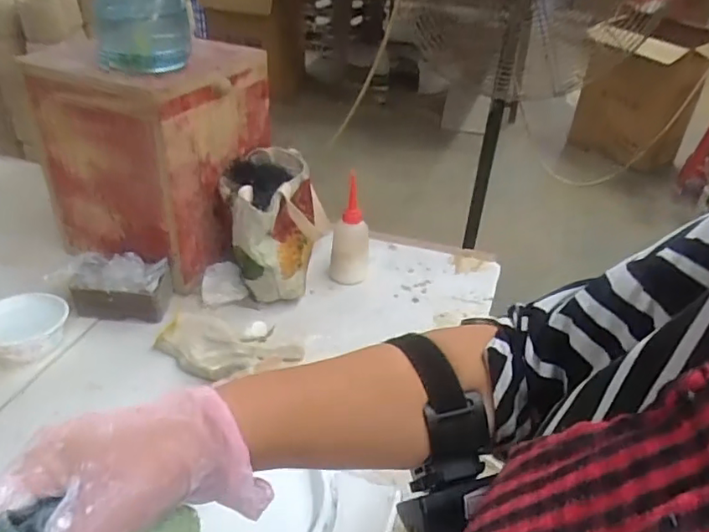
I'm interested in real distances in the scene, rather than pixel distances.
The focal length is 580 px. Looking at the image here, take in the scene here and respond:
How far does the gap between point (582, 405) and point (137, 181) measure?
0.711 metres

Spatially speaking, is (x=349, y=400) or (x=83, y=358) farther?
(x=83, y=358)

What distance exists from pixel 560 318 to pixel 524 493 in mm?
108

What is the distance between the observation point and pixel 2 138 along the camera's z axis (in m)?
2.318

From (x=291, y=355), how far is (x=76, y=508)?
0.526 metres

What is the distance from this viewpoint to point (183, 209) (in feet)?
2.744

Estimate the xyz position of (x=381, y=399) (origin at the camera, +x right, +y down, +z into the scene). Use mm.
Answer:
(15, 73, 311)

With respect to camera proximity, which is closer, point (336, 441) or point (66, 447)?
point (66, 447)

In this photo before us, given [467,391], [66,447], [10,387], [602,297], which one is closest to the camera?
[66,447]

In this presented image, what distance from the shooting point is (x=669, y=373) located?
0.217 meters

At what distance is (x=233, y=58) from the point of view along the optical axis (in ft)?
2.852

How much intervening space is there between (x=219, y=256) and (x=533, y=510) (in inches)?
30.45

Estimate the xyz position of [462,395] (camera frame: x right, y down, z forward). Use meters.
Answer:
(0.061, 0.074, 0.323)

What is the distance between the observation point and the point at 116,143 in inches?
31.52

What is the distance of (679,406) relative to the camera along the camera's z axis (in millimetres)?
195

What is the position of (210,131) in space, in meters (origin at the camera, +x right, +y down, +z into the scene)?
(-0.208, -0.192, 0.846)

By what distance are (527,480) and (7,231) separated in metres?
1.000

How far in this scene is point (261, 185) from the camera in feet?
2.914

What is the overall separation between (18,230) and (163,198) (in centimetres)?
34.6

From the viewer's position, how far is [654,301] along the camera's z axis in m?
0.258

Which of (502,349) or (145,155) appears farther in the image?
(145,155)

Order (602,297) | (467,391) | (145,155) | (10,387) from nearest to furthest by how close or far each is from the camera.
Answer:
1. (602,297)
2. (467,391)
3. (10,387)
4. (145,155)

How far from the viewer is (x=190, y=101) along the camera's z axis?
30.85 inches
